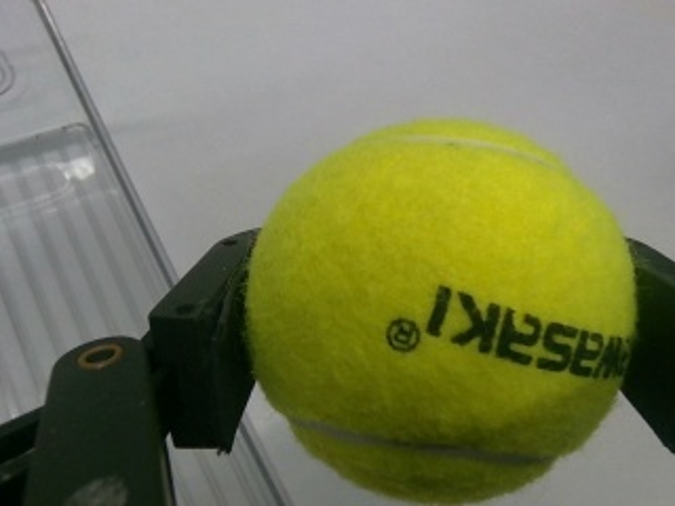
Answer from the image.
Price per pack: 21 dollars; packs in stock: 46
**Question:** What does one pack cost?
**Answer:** 21 dollars

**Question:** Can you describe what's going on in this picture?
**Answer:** A bright yellow-green tennis ball with dark upside-down lettering is held between two black gripper fingers. Behind it is a plain pale surface, with a clear, ridged plastic container on the left.

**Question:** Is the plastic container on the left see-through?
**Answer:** Yes, it's clear.

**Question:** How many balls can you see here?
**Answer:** There is one ball.

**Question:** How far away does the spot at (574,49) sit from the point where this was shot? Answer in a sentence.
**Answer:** From the lens, the spot at (574,49) is about 33.5 cm away.

